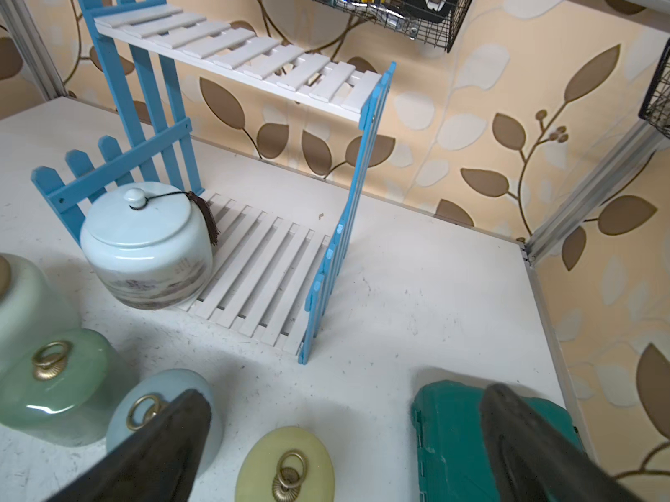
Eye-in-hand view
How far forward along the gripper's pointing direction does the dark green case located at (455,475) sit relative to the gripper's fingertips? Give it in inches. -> 3.7in.
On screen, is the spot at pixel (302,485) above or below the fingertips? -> Below.
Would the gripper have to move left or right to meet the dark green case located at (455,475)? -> Right.
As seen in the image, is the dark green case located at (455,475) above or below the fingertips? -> Below.
